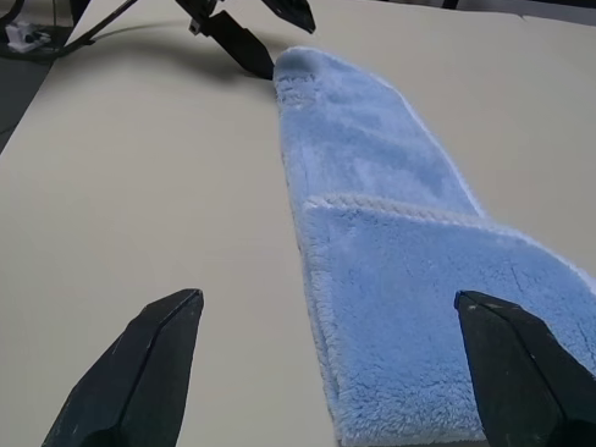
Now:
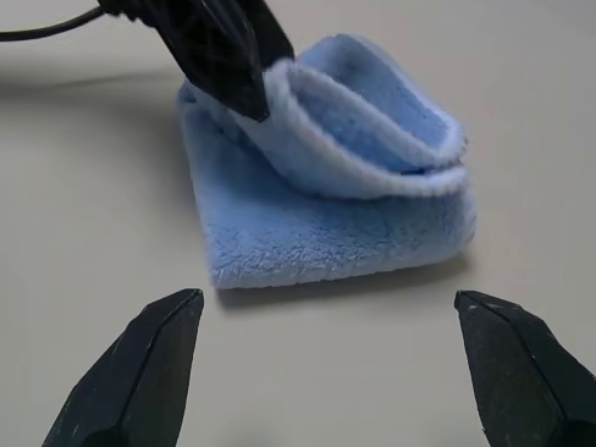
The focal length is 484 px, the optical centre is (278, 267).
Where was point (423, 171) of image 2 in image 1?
moved
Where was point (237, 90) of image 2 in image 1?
moved
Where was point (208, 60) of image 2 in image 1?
moved
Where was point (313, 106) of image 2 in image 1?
moved
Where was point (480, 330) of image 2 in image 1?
on the gripper
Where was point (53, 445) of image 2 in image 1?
on the gripper
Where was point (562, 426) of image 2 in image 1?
on the gripper
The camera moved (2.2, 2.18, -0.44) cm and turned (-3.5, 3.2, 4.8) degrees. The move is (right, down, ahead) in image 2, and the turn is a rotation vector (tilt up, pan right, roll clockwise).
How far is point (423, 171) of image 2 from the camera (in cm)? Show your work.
In image 1: it moved, so can't triangulate
Estimated depth ≈ 22.8 cm
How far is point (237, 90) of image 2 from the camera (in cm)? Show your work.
In image 1: it moved, so can't triangulate
Estimated depth ≈ 20.3 cm
